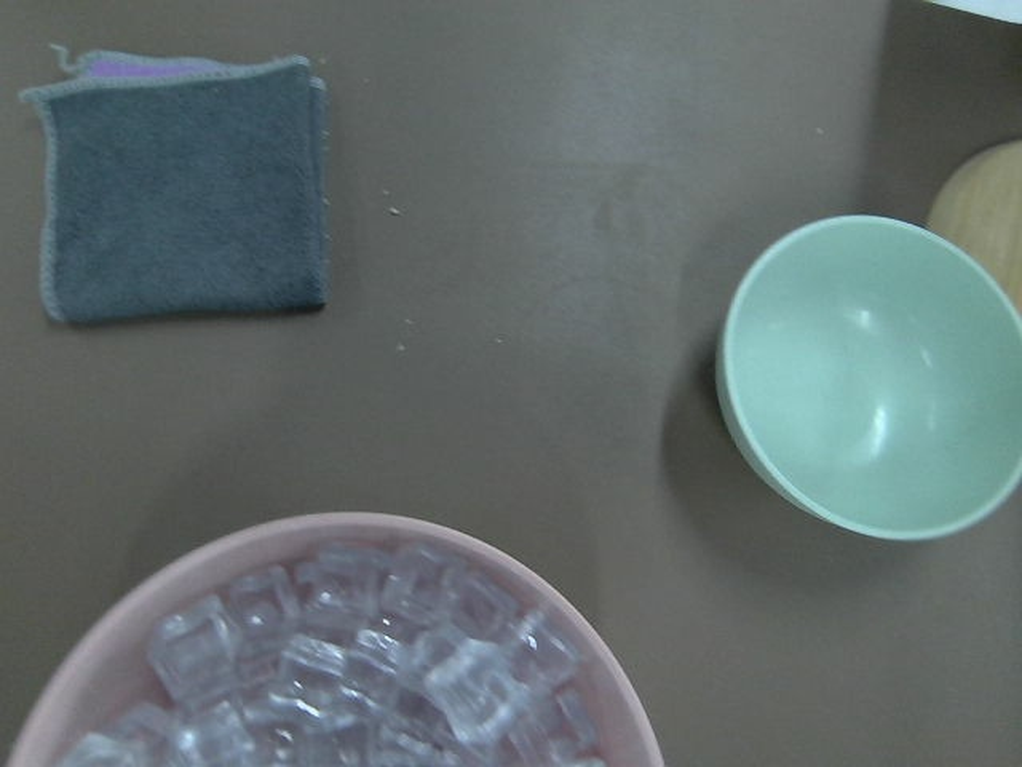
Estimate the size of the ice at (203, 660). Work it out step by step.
True size: about 3.4 cm
Endpoints: (175, 614), (224, 696)
Size in pixels = sqrt((224 - 175)^2 + (696 - 614)^2) = 96 px
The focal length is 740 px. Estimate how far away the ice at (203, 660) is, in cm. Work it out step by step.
Depth = focal length * true size / size in pixels = 740 * 3.4 / 96 = 26.2 cm
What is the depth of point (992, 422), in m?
0.314
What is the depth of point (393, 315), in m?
0.349
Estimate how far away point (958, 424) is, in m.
0.325
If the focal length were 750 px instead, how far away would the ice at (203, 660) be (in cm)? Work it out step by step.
Depth = focal length * true size / size in pixels = 750 * 3.4 / 96 = 26.6 cm
